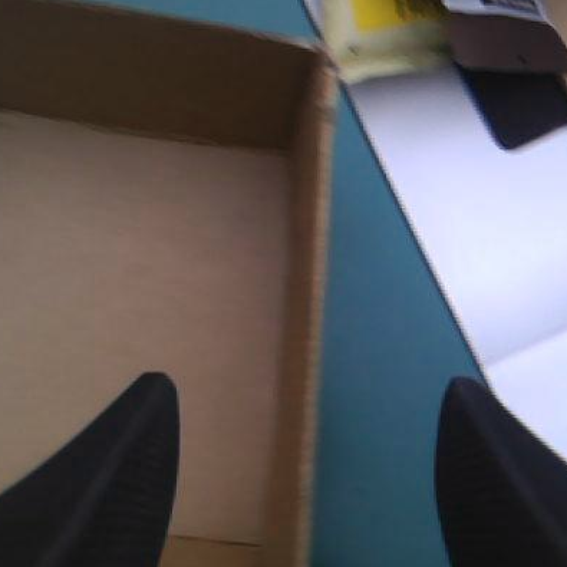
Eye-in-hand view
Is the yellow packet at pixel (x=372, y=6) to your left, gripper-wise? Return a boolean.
False
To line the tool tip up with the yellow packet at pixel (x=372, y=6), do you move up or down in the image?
up
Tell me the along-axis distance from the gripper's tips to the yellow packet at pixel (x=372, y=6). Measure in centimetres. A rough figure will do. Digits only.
35
